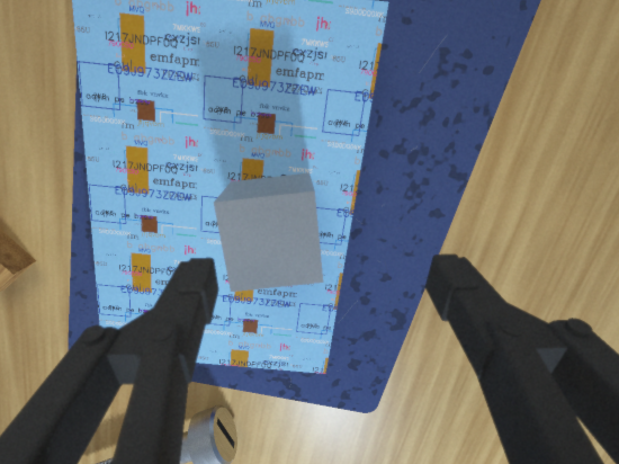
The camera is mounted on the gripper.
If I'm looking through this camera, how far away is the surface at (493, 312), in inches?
about 3.4 inches
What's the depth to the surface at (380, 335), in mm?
about 243 millimeters
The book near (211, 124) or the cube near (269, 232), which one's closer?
the cube
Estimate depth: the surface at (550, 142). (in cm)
about 20.3 centimeters
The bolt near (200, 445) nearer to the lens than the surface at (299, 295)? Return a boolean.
false
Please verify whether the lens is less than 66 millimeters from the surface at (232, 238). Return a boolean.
false
